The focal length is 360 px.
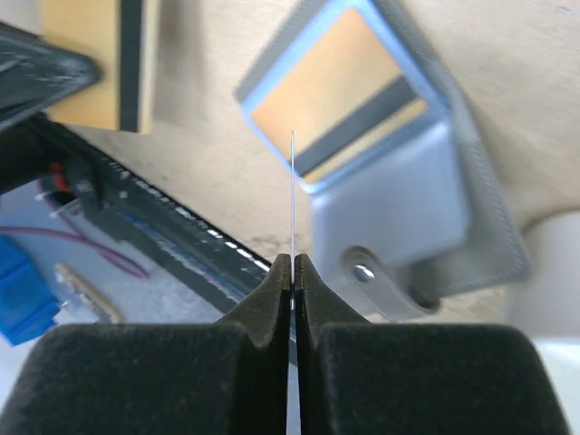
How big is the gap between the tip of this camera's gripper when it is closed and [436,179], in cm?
7.0

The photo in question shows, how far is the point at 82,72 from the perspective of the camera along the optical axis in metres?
0.19

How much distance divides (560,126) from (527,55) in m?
0.03

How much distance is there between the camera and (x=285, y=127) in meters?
0.20

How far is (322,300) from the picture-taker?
9.4 centimetres

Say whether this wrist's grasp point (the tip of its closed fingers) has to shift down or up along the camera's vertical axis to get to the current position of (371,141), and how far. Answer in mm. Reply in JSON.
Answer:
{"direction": "up", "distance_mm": 56}

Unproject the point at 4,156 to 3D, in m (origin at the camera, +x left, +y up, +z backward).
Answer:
(0.291, 0.066, -0.349)

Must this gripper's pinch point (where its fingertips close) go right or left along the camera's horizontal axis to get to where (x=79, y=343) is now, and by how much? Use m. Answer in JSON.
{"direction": "left", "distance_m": 0.019}

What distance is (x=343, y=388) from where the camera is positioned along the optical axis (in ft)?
0.10

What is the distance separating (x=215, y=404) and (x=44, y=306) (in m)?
0.94

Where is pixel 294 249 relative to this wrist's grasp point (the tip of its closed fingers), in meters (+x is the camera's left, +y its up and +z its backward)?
(0.000, -0.005, -0.125)

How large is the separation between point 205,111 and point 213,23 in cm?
5.9

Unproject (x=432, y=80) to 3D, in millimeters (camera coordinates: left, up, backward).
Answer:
(-61, 63, -157)

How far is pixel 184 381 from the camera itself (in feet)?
0.10

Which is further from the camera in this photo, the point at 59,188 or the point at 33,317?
the point at 33,317

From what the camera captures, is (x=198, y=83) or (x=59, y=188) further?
(x=59, y=188)

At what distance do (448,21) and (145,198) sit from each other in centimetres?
29.8

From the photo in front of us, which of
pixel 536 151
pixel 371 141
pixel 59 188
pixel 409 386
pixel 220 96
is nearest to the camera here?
pixel 409 386

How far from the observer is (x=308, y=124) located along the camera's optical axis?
7.46 inches

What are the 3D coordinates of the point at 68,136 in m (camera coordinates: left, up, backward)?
(0.236, 0.089, -0.364)

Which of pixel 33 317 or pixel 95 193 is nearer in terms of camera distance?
pixel 95 193

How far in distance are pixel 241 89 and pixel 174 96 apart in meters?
0.07

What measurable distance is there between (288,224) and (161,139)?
0.13 metres

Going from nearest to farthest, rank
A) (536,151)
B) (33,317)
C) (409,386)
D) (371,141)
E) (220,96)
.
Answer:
(409,386) → (536,151) → (371,141) → (220,96) → (33,317)

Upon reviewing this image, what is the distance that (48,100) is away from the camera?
0.19 metres

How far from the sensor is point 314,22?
0.530 feet

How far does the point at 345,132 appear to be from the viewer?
7.16 inches
